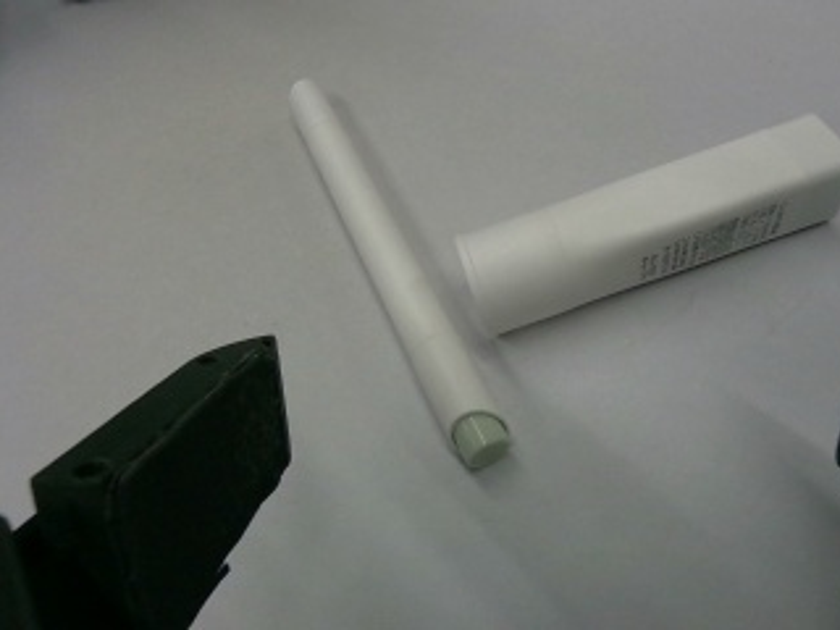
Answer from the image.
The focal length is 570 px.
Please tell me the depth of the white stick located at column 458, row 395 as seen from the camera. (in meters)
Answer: approximately 0.119 meters
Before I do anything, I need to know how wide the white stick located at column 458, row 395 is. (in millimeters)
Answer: approximately 12 millimeters
